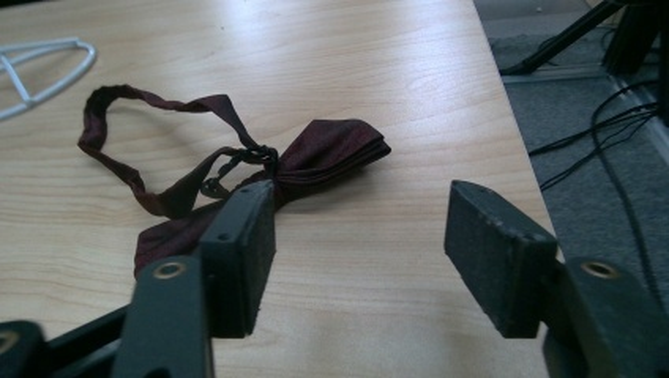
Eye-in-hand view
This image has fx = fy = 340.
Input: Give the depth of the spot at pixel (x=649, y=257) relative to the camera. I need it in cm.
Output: approximately 74.7cm
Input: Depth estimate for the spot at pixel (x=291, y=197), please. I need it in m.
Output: approximately 0.166m
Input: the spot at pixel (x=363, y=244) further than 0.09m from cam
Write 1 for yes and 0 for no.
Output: 1
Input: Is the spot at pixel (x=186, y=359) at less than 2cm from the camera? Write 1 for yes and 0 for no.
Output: 0
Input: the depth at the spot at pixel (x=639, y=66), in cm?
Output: approximately 112.9cm
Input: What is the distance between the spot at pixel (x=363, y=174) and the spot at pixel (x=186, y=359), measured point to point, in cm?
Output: approximately 13.2cm
